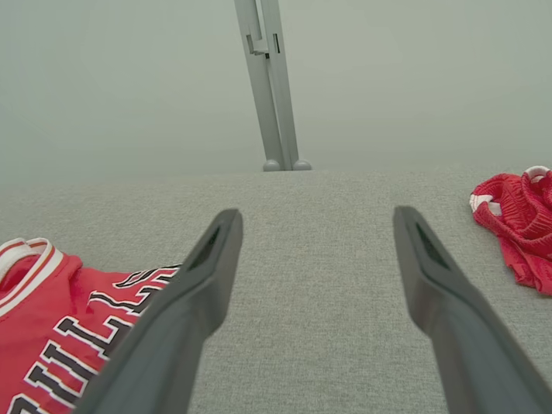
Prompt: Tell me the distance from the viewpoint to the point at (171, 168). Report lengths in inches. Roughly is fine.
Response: 36 in

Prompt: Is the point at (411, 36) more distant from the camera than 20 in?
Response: Yep

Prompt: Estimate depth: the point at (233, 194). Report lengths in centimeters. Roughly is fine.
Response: 48 cm

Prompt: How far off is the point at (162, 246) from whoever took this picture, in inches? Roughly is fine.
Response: 16 in

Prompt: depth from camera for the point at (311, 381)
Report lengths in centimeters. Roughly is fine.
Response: 26 cm

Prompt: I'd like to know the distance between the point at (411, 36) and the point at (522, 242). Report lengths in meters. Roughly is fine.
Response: 0.47 m

